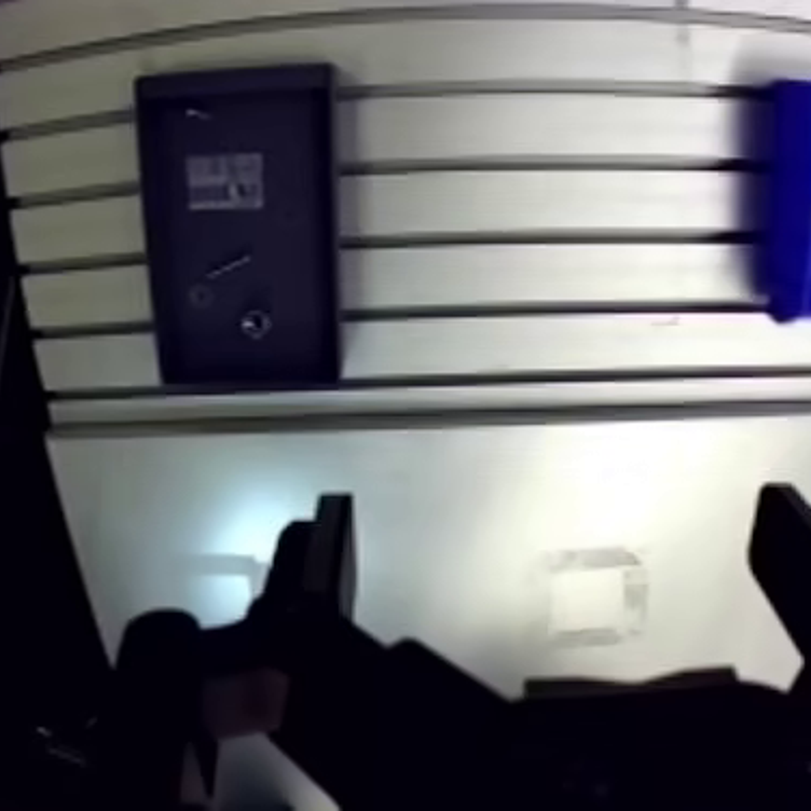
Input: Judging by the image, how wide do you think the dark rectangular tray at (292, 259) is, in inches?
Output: 4.9
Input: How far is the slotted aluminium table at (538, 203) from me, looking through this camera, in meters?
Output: 0.524
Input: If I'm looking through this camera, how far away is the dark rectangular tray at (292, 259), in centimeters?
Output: 53.7
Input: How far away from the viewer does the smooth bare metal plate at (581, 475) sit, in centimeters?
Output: 59.2
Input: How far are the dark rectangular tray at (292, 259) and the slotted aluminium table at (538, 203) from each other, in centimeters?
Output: 16.5
